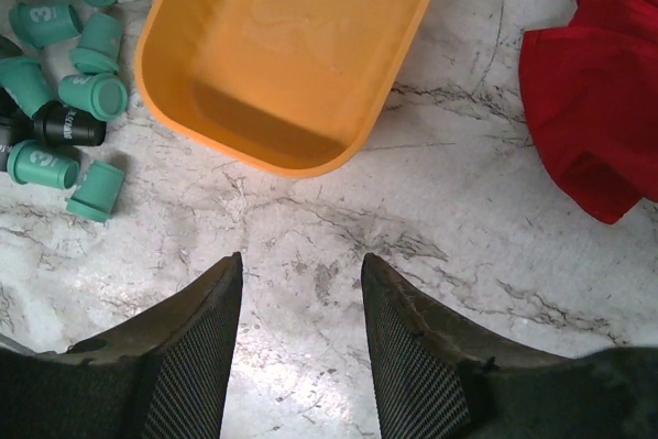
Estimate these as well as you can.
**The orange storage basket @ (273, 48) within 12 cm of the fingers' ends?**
No.

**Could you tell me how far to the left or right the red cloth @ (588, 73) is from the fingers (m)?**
Close to 0.196 m right.

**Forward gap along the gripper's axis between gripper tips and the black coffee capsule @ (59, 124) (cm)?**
Roughly 17.9 cm ahead of the tips.

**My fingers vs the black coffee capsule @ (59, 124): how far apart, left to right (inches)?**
For the black coffee capsule @ (59, 124): 7.2 in left.

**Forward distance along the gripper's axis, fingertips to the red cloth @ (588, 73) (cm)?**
Around 18.0 cm forward.

